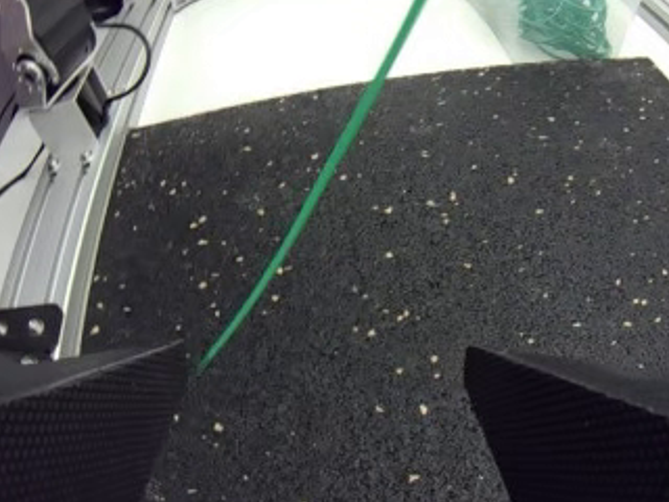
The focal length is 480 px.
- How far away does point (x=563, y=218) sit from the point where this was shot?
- 32.5 cm.
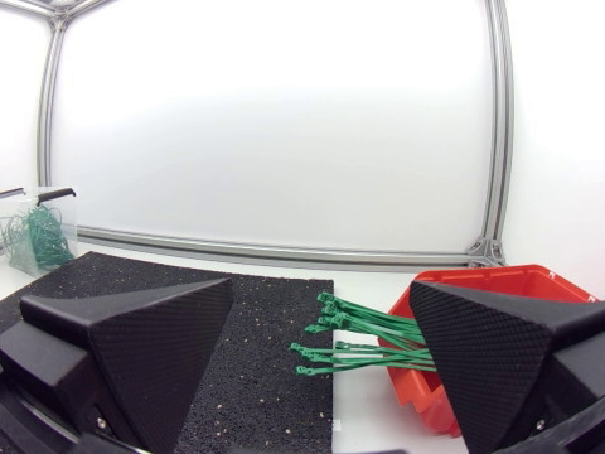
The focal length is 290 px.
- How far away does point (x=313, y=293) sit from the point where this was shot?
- 47.7 cm.
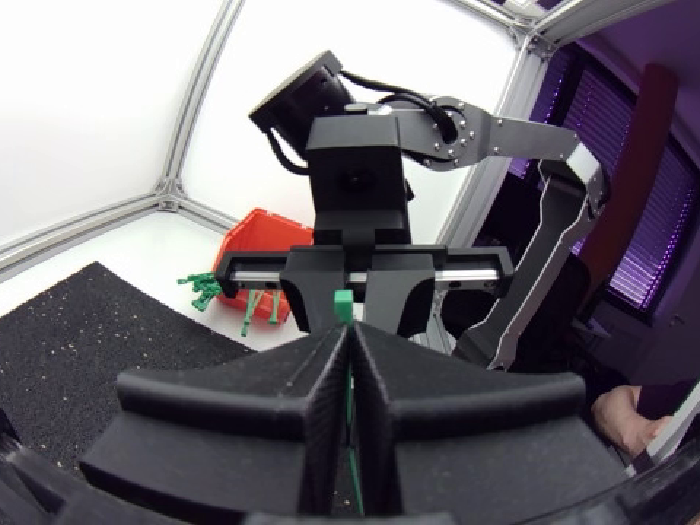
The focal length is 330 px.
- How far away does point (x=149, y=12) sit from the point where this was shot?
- 39.9 cm.
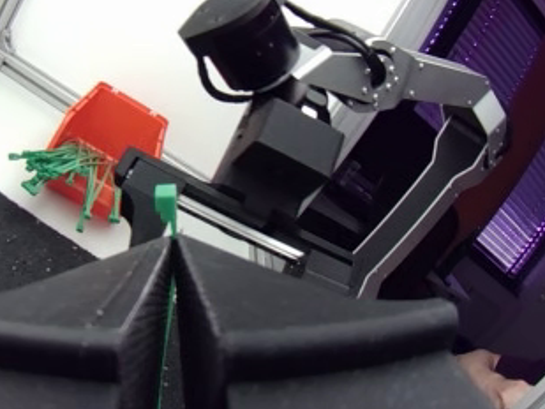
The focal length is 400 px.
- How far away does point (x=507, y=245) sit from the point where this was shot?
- 309.8 cm.
